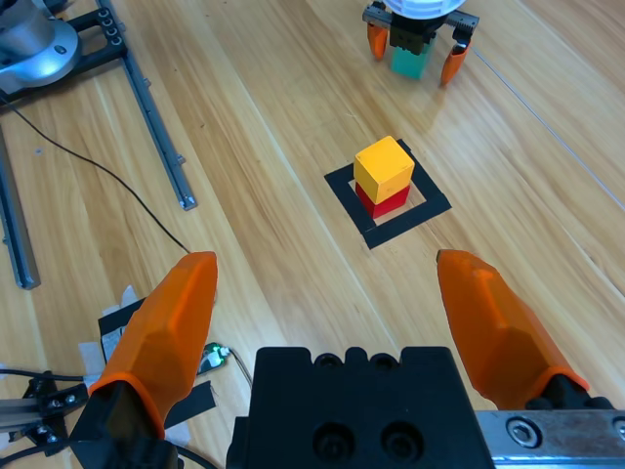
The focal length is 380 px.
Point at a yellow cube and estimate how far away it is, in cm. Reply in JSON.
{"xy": [383, 166], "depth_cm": 34.7}
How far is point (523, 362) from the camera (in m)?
0.098
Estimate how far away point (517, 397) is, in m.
0.100
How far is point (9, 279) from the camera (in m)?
0.414
